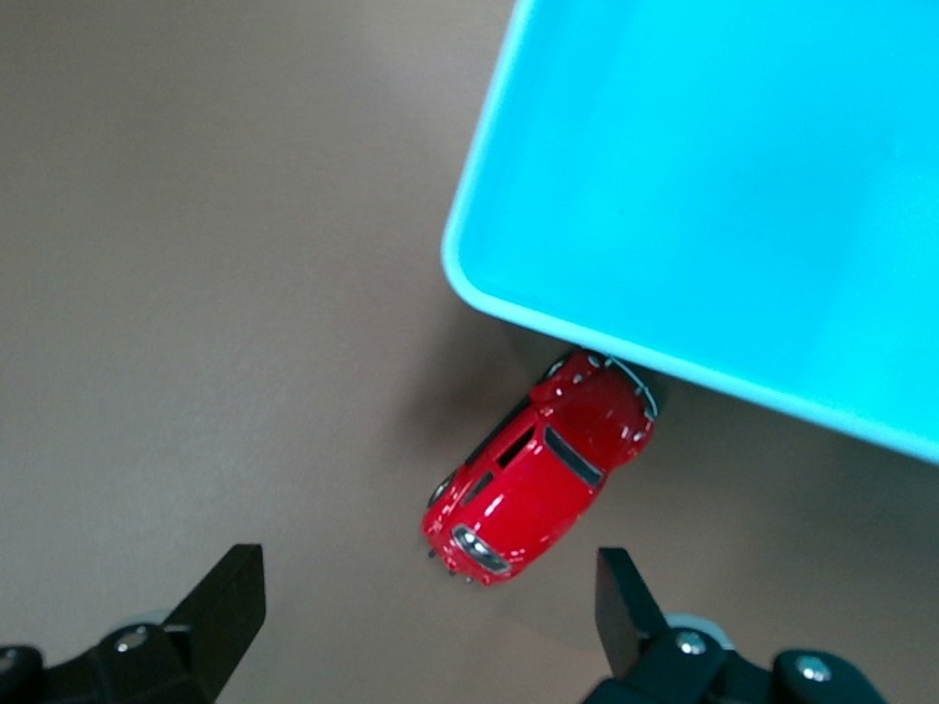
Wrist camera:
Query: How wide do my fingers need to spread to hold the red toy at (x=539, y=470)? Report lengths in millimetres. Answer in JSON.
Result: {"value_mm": 47}
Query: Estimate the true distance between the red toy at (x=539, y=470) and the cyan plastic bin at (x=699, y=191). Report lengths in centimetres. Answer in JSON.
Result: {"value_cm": 13.4}
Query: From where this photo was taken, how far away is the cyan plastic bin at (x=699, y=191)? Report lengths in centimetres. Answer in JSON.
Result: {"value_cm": 23.8}
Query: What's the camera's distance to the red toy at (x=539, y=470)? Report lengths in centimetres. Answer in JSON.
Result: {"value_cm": 21.7}
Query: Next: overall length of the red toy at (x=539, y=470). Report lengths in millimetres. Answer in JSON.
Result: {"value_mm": 109}
